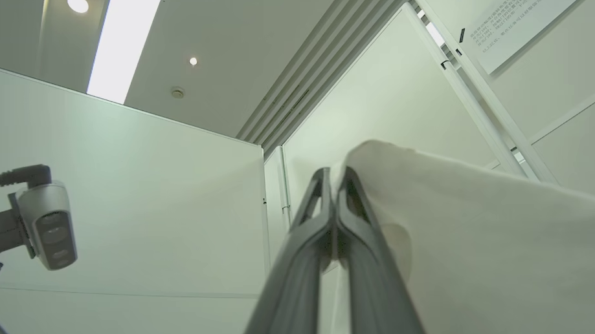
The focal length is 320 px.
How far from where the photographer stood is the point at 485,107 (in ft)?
2.827

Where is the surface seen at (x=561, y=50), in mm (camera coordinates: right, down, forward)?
(643, -283, 705)

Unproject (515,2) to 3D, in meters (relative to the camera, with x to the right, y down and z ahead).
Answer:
(0.618, -0.470, 0.828)

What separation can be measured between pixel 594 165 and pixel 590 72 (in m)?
0.213

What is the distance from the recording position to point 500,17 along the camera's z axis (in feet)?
2.823

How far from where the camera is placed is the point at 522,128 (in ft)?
2.505

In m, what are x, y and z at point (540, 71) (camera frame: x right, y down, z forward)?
(0.612, -0.241, 0.740)

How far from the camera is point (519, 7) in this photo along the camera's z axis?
0.812m

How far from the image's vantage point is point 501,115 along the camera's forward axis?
0.815 m

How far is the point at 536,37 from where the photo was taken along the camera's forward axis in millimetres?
756

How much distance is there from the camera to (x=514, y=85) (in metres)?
0.797

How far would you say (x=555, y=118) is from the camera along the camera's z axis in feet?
2.292

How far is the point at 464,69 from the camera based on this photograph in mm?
947

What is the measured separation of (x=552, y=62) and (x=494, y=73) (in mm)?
151
